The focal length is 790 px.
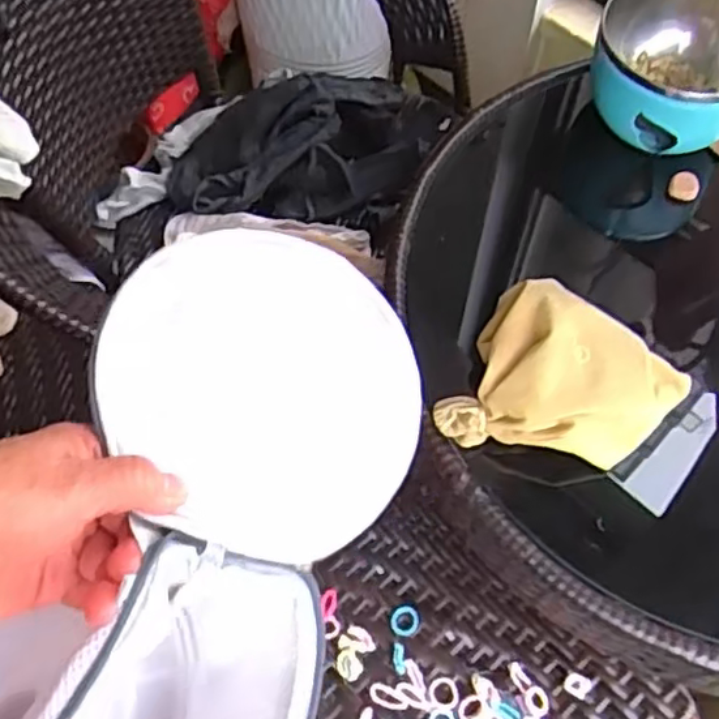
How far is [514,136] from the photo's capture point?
1.490 metres

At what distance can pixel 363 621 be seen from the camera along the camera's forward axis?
0.667m

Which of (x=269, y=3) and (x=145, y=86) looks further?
(x=269, y=3)

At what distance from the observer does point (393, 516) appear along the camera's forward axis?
704 mm

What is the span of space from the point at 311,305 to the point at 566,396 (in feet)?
0.684

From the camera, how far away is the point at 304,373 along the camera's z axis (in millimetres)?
412

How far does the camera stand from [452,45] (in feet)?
3.013

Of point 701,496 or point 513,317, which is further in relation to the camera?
point 701,496

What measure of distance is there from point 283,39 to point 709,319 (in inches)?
34.50

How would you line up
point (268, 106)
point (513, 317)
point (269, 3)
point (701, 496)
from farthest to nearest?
point (701, 496) → point (269, 3) → point (268, 106) → point (513, 317)

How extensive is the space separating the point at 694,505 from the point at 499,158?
73.8cm

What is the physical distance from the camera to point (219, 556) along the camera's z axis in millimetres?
356

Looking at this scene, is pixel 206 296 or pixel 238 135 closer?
pixel 206 296

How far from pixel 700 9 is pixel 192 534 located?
0.641m

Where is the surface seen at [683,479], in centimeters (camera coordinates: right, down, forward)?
(57.4, 21.3, 138.3)

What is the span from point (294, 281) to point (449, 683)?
39.0 cm

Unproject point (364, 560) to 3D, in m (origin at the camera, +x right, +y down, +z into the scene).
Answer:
(0.005, 0.174, 0.690)

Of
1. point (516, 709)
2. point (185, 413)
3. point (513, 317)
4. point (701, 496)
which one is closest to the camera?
point (185, 413)

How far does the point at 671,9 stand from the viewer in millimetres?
687

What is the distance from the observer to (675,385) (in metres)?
0.563

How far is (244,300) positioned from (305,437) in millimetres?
77

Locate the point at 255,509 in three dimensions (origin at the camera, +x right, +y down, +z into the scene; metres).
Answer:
(-0.049, 0.071, 0.377)

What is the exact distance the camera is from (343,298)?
428 millimetres
